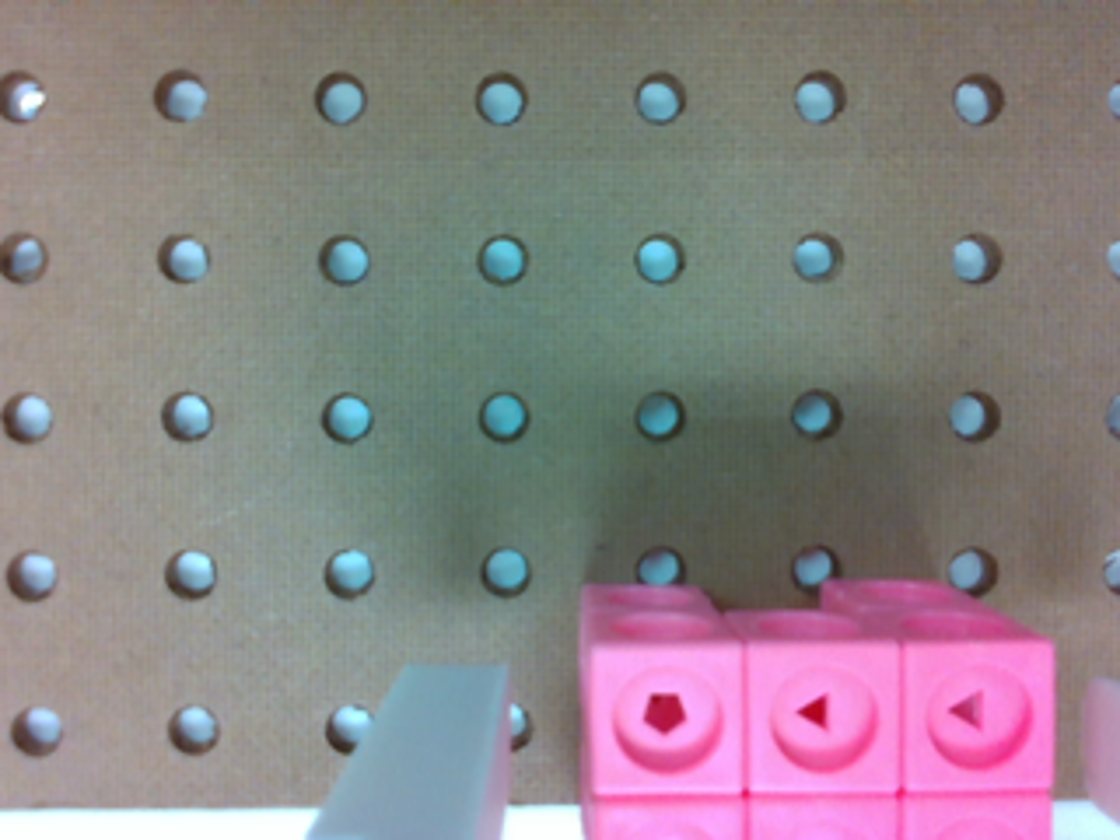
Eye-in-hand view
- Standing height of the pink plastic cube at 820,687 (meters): 0.04
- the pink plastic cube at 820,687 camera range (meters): 0.14
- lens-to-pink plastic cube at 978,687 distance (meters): 0.14
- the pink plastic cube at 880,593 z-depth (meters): 0.17
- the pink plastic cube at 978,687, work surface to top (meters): 0.04
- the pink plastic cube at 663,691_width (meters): 0.02
